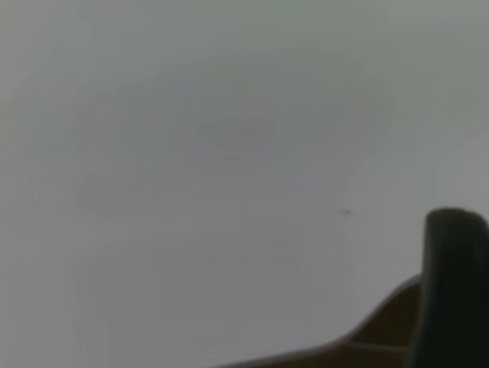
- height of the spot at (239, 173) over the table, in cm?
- Its height is 0.0 centimetres.
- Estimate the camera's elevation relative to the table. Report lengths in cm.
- The camera is at 45.5 centimetres.
